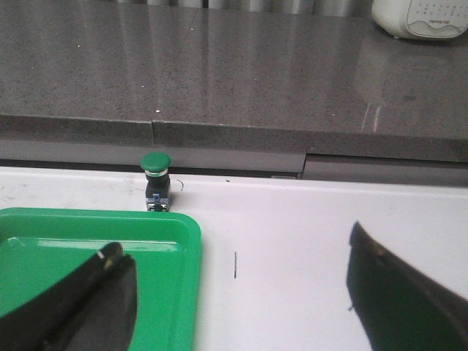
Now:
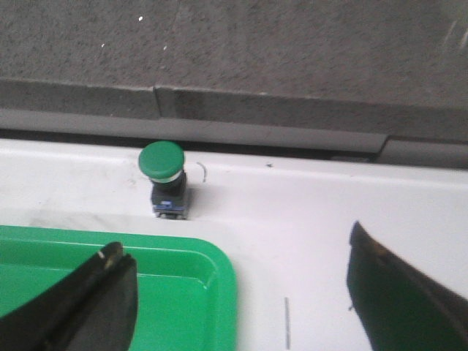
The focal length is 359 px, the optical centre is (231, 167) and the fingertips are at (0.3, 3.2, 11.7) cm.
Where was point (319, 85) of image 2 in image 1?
[257, 120]
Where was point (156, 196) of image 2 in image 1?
[148, 189]
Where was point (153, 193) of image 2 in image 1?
[147, 188]
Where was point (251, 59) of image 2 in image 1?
[215, 107]
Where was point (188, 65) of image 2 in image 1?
[174, 110]
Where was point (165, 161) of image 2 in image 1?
[157, 162]
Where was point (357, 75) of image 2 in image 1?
[280, 115]
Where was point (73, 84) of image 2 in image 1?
[99, 119]
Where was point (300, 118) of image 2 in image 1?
[245, 142]
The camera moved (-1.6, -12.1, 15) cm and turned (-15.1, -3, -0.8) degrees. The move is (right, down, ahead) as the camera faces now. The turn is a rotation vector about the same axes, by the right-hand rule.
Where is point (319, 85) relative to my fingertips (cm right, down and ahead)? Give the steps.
In image 1: (257, 120)
Lens distortion: small
Corrected for the turn = (257, 120) rotated by (15.1, 3, 0.8) degrees = (280, 18)
Parallax in y = 18 - 85 = -67 px
Pixels from centre = 18 - 167 = -149 px
Depth = (focal length × move down - pixels from centre × move ahead) / parallax = (359 × (-12.1) - (-149) × 15) / (-67) = (-4343.9 - (-2235)) / (-67) = -2108.9 / (-67) = 31.5 cm
Right of the camera ≈ 7.6 cm
Down from the camera ≈ -7.0 cm
From the fingertips = (right, down, depth) - fingertips = (7.6, -7.0, 31.5) - (0.3, 3.2, 11.7) = (7.3, -10.2, 19.8) cm
Between the fingers? no
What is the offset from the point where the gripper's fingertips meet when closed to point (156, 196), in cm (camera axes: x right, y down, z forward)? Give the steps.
In image 1: (148, 189)
Lens distortion: small
Corrected for the turn = (148, 189) rotated by (15.1, 3, 0.8) degrees = (167, 93)
Parallax in y = 93 - 196 = -103 px
Pixels from centre = 93 - 167 = -74 px
Depth = (focal length × move down - pixels from centre × move ahead) / parallax = (359 × (-12.1) - (-74) × 15) / (-103) = (-4343.9 - (-1110)) / (-103) = -3233.9 / (-103) = 31.4 cm
Right of the camera = (x - centre x) × depth / focal length = (156 - 231) × 31.4 / 359 = -6.6 cm
Down from the camera = (y - centre y) × depth / focal length = (196 - 167) × 31.4 / 359 = 2.5 cm
From the fingertips = (right, down, depth) - fingertips = (-6.6, 2.5, 31.4) - (0.3, 3.2, 11.7) = (-6.9, -0.7, 19.7) cm
Between the fingers? no
